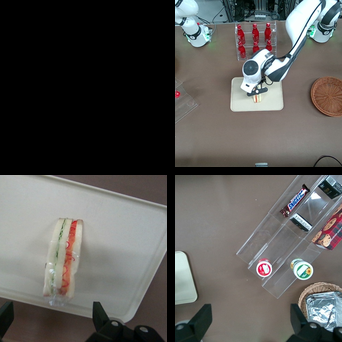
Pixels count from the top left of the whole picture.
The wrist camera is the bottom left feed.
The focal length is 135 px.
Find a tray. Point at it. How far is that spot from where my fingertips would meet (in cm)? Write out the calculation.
Where the fingertips would meet: at (54, 303), depth ≈ 16.3 cm
Tray: at (7, 237), depth ≈ 27.1 cm
Forward = object depth - fingertip depth = 27.1 - 16.3 = 10.8 cm
Right of the fingertips ≈ -10.2 cm
Down from the fingertips ≈ -9.8 cm
Straight-line distance = √(forward² + right² + down²) = √(10.8² + (-10.2)² + (-9.8)²) = 17.8 cm
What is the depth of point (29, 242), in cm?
27.2
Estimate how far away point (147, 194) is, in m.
0.24
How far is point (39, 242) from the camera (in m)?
0.27
